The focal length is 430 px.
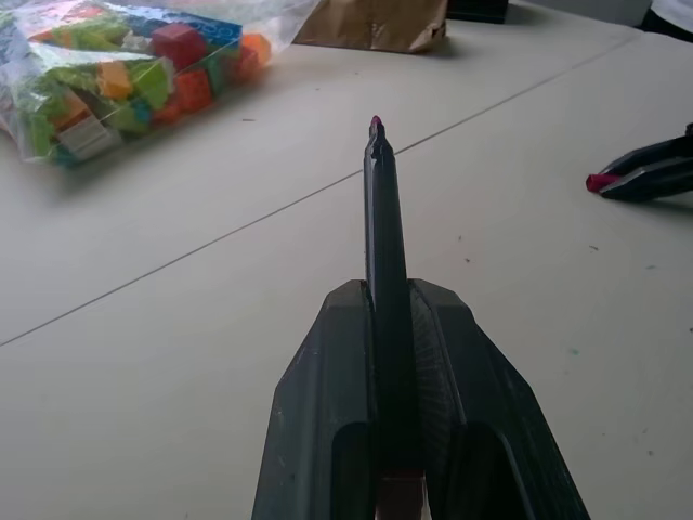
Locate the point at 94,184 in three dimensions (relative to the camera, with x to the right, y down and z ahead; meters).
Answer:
(-0.183, -0.056, 0.305)

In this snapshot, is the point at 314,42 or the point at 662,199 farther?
the point at 314,42

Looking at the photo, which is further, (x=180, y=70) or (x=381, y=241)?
(x=180, y=70)

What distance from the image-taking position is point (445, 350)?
0.223 ft

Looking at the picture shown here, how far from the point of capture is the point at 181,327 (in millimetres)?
216

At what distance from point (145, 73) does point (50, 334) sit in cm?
21.8

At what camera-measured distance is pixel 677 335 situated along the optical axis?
8.45 inches

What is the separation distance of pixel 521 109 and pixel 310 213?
0.777 ft

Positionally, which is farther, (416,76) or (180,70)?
(416,76)

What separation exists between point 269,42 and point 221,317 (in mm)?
338

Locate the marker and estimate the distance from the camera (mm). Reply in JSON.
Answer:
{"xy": [381, 255], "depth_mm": 97}

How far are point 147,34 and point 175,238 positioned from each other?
0.21 m

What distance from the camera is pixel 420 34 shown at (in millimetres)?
471

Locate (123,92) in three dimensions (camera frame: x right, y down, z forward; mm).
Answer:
(-171, -129, 322)

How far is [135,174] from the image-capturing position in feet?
1.03

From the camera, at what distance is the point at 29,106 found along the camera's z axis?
28.6 centimetres

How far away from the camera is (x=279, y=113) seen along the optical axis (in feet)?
1.25

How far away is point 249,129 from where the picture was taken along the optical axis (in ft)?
1.18
